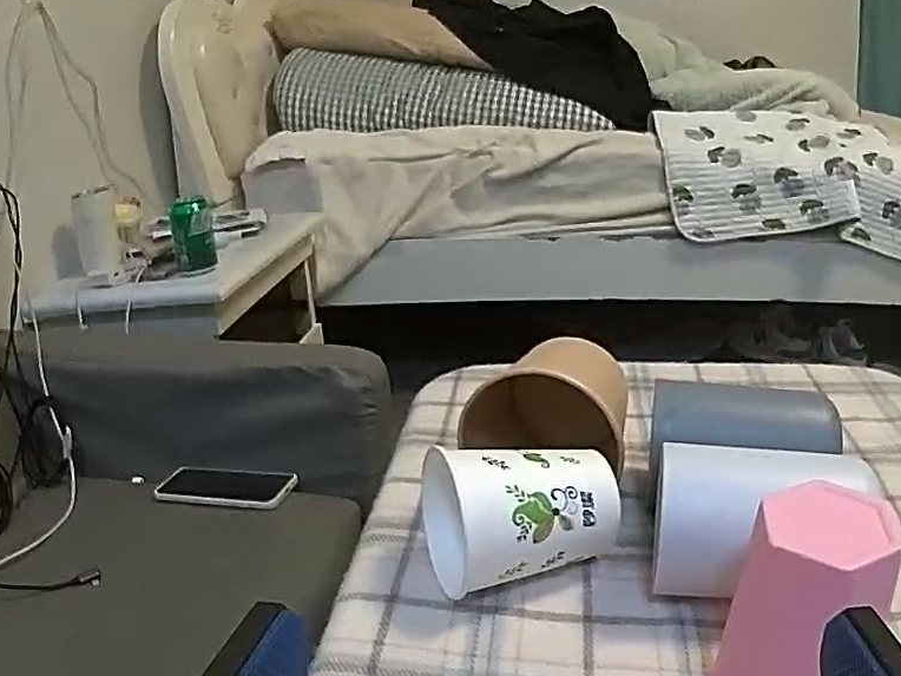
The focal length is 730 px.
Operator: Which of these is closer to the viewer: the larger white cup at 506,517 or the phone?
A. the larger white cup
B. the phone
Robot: A
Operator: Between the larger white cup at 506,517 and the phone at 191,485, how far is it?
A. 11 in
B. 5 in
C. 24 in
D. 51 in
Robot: C
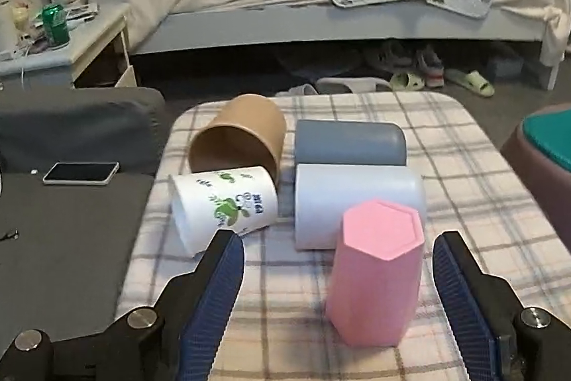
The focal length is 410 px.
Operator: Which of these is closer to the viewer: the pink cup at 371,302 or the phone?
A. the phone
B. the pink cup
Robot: B
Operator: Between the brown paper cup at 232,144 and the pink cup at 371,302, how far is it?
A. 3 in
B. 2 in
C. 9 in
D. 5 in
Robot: C
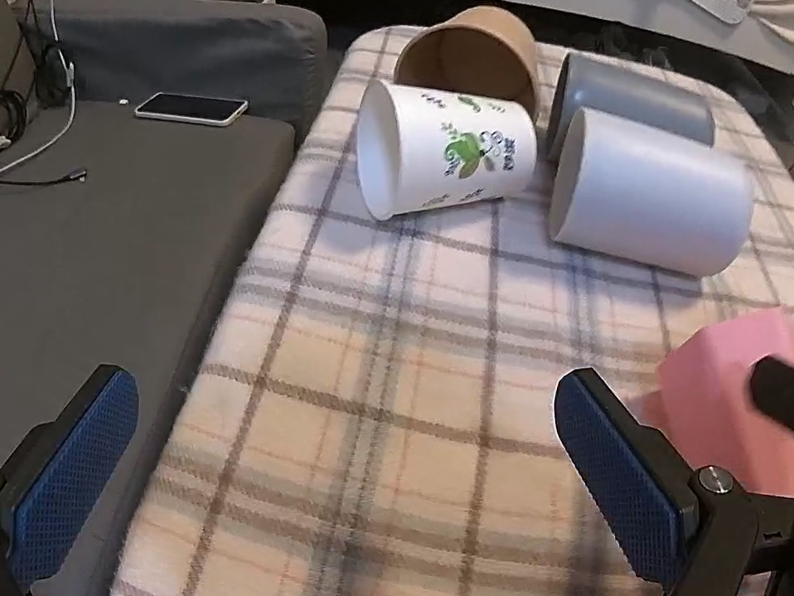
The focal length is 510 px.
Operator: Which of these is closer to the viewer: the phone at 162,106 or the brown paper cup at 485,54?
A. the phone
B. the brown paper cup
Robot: B
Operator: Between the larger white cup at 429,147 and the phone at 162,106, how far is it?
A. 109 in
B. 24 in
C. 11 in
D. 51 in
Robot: B
